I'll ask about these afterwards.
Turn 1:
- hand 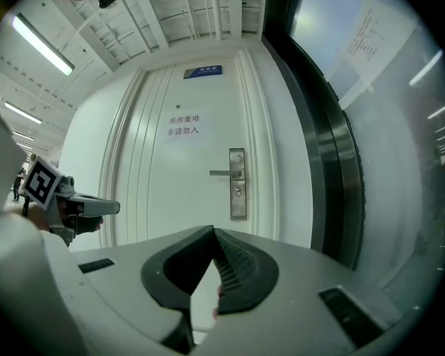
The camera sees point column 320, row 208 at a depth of 41.3 centimetres.
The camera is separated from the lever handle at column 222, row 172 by 46.1 centimetres.
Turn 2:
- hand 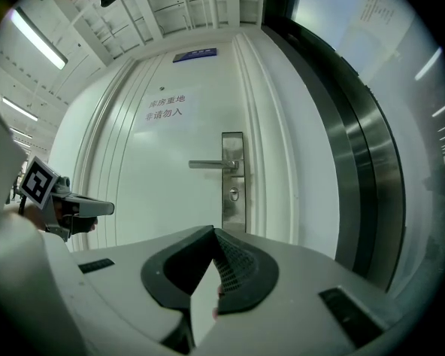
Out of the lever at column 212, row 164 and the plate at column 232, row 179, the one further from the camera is the plate.
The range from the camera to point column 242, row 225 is 31.3 centimetres.
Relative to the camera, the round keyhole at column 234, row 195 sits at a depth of 32.9 centimetres.
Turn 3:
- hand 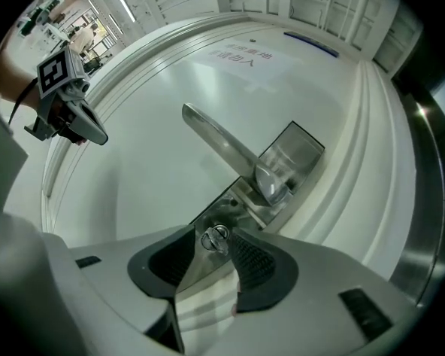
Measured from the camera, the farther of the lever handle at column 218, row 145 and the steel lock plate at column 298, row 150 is the steel lock plate.
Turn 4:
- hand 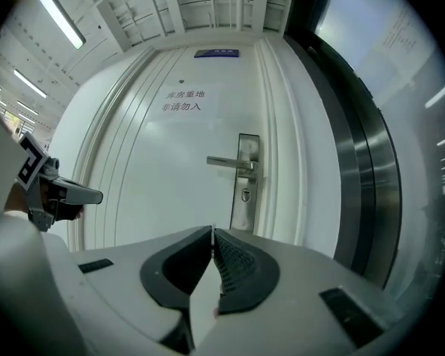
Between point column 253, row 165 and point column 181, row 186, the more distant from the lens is point column 181, row 186.
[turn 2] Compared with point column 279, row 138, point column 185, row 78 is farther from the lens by 14.0 centimetres.
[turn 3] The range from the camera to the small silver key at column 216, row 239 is 13.1 centimetres.
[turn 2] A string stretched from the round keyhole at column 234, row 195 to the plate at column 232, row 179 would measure 4.7 centimetres.
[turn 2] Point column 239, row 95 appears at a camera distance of 40.2 centimetres.
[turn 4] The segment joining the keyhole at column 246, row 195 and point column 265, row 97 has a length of 38.6 centimetres.
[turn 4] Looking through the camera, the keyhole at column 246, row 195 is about 33.4 centimetres away.
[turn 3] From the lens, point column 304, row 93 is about 17.4 centimetres away.
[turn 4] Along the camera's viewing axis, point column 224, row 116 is 39.8 centimetres out.
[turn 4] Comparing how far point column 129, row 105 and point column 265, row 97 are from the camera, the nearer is point column 265, row 97.
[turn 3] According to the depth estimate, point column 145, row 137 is 19.1 centimetres from the camera.
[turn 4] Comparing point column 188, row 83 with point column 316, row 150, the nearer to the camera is point column 316, row 150.
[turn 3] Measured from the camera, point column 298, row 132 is 15.4 centimetres away.
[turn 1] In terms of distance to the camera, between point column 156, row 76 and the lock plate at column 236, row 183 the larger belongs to point column 156, row 76.
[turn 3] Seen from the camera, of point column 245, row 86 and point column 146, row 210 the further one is point column 245, row 86.
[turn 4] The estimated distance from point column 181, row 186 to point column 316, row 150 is 48.2 centimetres.
